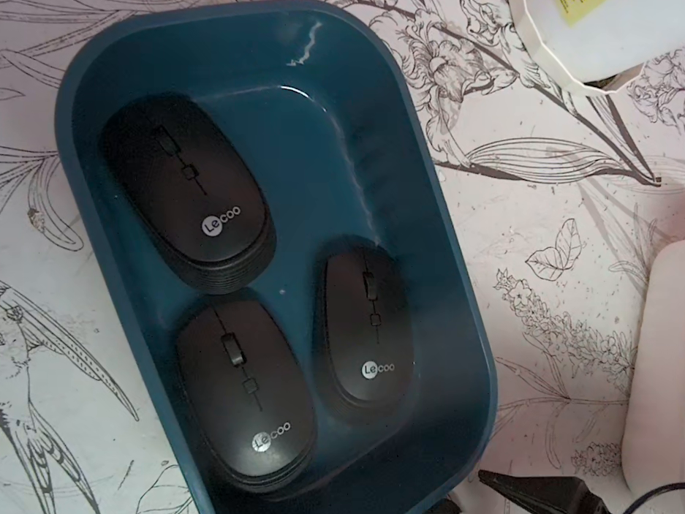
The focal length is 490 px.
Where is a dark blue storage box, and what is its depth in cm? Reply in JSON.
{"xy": [287, 69], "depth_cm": 28.6}
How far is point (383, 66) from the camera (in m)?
0.263
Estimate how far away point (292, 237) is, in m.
0.295
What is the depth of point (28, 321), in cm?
23.3
